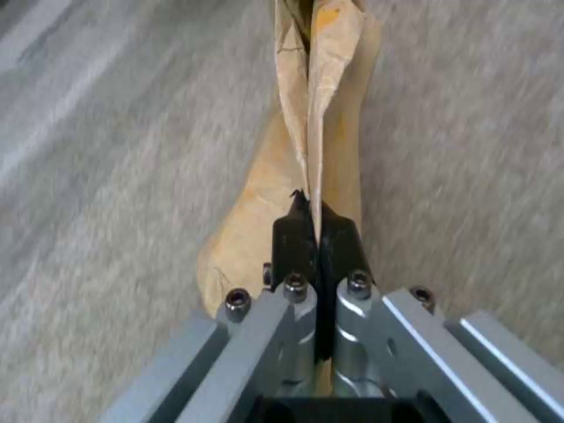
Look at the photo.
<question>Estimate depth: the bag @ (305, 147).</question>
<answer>~13.3 centimetres</answer>
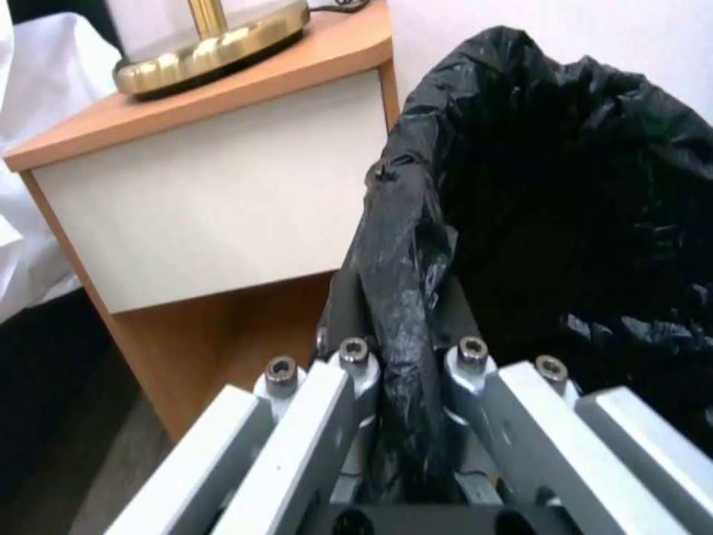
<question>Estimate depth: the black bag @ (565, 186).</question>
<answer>~19.0 centimetres</answer>
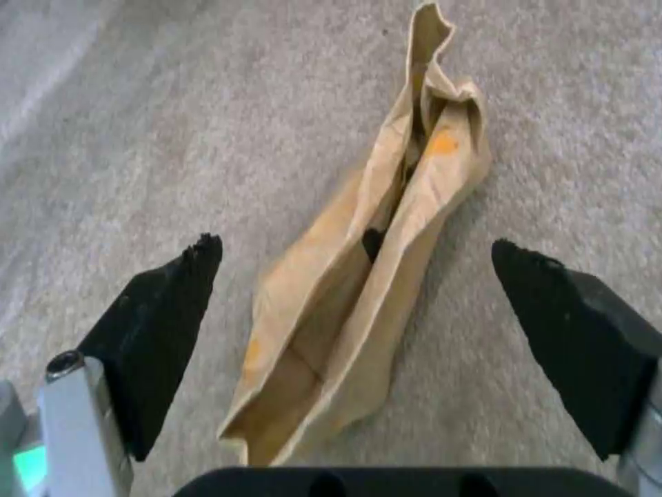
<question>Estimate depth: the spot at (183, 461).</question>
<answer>~19.4 centimetres</answer>
